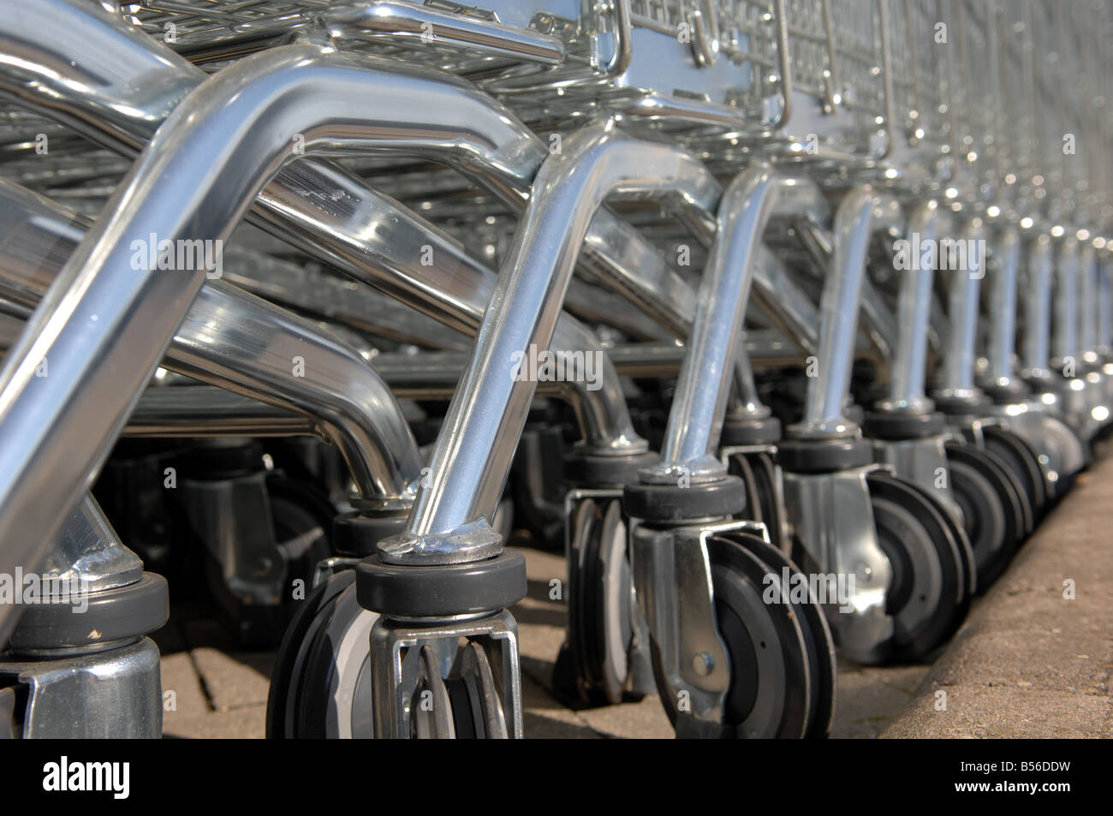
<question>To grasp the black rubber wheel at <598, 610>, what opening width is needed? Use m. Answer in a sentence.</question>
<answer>The width of the black rubber wheel at <598, 610> is 0.035 metres.</answer>
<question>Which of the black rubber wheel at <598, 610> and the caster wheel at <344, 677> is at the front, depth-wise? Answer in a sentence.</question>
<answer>Between the caster wheel at <344, 677> and the black rubber wheel at <598, 610>, the nearer to the camera turns out to be the caster wheel.</answer>
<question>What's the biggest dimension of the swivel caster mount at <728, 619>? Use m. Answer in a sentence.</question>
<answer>End to end, the swivel caster mount at <728, 619> spans about 0.135 metres.</answer>
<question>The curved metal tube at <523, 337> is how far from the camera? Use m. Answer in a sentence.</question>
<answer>From the lens, the curved metal tube at <523, 337> is about 0.750 metres away.</answer>
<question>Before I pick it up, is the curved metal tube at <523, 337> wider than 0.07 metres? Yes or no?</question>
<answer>no</answer>
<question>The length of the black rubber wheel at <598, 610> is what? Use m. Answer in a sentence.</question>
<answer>Judging from the image, the black rubber wheel at <598, 610> is about 0.111 metres long.</answer>
